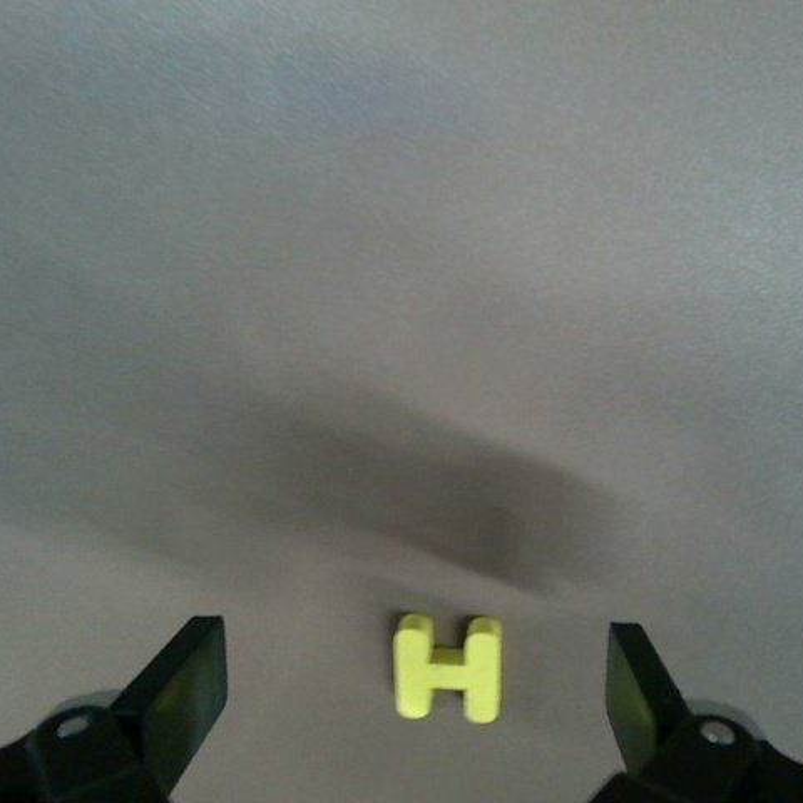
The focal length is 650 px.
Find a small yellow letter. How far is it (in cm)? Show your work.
Location: (425, 668)
Endpoints: (394, 667), (498, 670)
Span in the image = √((498 - 394)² + (670 - 667)²) = 104 px
True span ≈ 3.0 cm
Depth = focal length × true span / span in the image = 650 × 3.0 / 104 = 18.8 cm
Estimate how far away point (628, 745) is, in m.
0.13
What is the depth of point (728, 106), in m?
0.14
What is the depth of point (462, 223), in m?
0.15
